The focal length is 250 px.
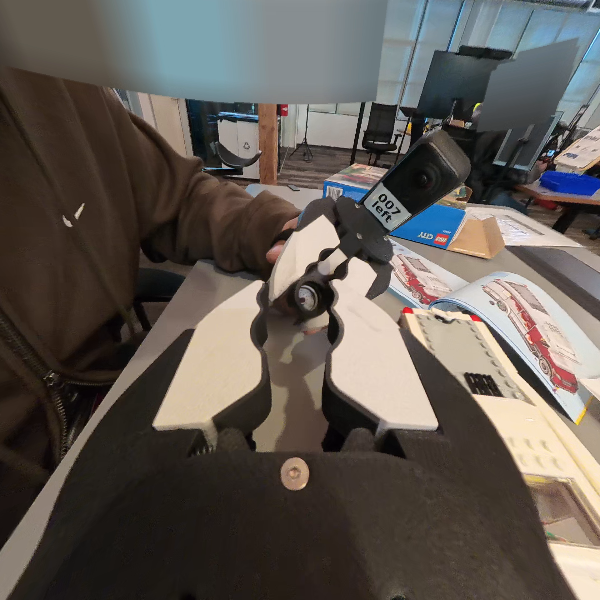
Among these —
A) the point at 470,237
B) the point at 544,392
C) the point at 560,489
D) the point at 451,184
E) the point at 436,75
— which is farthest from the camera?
the point at 436,75

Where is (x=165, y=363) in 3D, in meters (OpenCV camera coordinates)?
(-0.042, 0.020, 0.079)

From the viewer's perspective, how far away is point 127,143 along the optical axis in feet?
0.913

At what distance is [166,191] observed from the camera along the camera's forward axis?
32.2 centimetres

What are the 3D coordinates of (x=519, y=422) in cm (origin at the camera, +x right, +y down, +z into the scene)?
(11.7, 6.5, 13.4)

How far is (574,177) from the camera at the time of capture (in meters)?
1.819

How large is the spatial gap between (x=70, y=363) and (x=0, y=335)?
0.226ft

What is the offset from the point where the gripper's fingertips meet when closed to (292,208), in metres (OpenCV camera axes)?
(-0.009, -0.107, 0.176)

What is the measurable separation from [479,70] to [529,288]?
6.246 metres

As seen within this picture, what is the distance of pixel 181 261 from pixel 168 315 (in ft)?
0.419

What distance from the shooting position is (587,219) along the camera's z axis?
3.593 m

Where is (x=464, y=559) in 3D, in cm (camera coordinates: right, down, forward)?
(2.6, 4.1, 4.0)

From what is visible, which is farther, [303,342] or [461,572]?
[303,342]

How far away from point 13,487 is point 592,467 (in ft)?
1.090

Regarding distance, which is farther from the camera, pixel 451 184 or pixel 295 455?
pixel 451 184

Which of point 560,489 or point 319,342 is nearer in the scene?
point 560,489

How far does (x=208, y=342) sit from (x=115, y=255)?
0.806 feet

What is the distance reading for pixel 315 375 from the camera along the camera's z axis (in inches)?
9.45

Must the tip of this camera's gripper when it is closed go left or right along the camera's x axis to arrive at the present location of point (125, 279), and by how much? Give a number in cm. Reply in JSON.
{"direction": "left", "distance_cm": 19.5}

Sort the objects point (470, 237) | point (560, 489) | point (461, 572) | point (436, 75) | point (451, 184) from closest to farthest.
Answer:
1. point (461, 572)
2. point (560, 489)
3. point (451, 184)
4. point (470, 237)
5. point (436, 75)

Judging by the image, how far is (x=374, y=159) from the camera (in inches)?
182.77

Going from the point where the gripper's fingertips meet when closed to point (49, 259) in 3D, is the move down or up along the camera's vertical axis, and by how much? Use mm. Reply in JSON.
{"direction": "up", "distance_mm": 22}

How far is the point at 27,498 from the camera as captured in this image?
6.81 inches

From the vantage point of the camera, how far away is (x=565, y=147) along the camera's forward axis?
9.029 feet

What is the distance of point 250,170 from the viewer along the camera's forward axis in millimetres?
3742

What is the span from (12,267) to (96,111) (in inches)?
6.90

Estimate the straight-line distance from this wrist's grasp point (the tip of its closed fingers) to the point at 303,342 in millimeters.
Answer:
138
